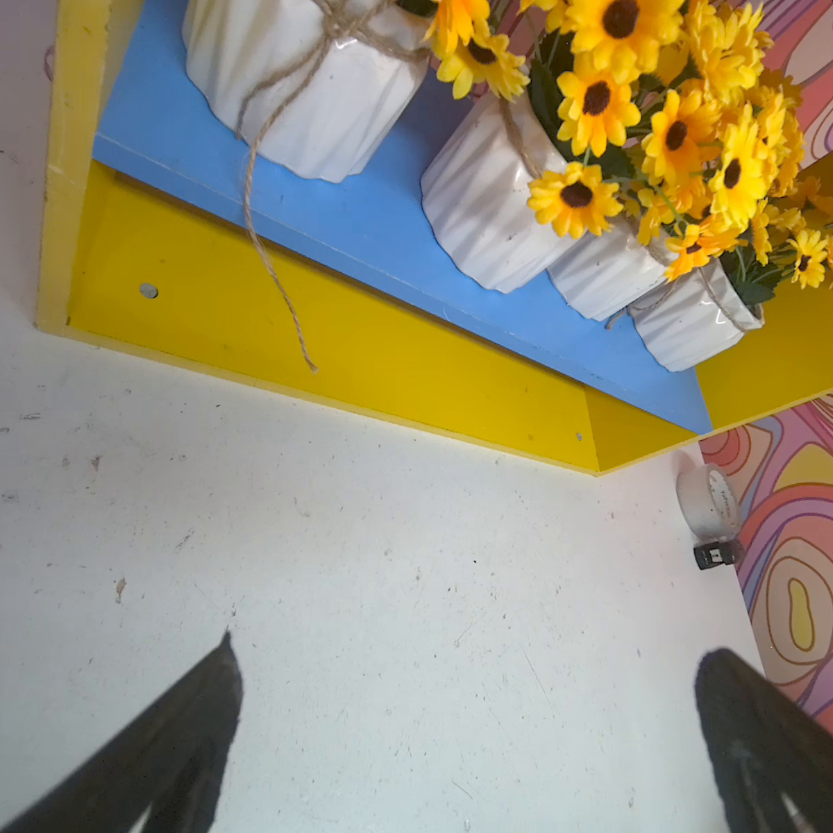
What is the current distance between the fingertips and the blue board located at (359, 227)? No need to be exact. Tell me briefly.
198 mm.

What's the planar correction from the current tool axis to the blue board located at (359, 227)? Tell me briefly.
It's 53 mm left and 60 mm up.

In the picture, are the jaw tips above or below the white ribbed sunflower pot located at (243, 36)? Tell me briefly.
In the picture, the jaw tips are below the white ribbed sunflower pot located at (243, 36).

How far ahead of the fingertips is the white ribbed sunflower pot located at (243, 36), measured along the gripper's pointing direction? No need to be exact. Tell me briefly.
Around 148 mm to go.

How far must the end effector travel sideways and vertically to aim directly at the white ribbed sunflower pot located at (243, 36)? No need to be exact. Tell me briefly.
The offset is 82 mm left and 126 mm up.

